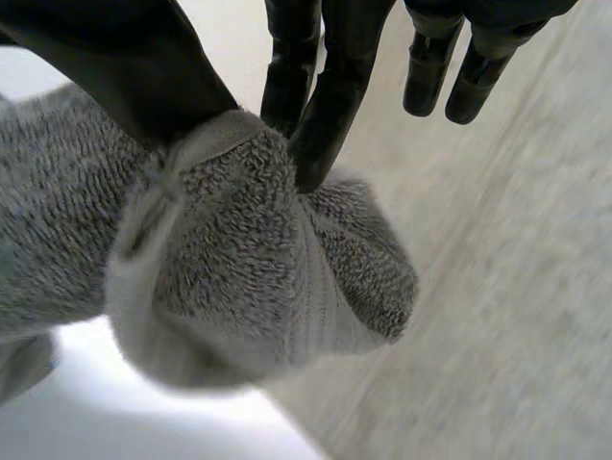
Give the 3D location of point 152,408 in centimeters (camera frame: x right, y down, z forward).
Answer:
(-21.1, 24.4, 51.5)

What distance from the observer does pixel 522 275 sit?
58.4 cm

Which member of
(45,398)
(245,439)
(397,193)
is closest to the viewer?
(45,398)

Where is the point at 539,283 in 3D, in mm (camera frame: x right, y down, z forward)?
(350, 80, 568)

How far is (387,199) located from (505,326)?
308 mm

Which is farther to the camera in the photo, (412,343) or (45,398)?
(412,343)

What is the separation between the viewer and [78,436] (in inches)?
15.95

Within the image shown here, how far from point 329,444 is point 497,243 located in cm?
44.5

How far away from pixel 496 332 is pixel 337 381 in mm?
284

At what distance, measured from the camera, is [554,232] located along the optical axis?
0.578m

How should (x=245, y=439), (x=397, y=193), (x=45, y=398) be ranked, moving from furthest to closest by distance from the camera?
(x=397, y=193) > (x=245, y=439) > (x=45, y=398)

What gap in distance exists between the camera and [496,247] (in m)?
0.616

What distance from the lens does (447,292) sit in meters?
0.636

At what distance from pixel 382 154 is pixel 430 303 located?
1.067 feet

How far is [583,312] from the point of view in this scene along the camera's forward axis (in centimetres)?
52.8

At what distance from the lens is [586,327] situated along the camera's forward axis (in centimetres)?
52.0

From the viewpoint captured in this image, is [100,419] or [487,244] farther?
[487,244]

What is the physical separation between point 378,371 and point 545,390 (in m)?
0.247

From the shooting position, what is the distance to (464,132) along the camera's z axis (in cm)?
71.2

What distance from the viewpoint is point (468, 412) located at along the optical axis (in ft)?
1.850

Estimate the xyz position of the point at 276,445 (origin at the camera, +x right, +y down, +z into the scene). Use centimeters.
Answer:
(-4.8, 34.6, 60.8)

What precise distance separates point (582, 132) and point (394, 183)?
0.314 meters

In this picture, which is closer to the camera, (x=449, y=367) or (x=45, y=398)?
(x=45, y=398)
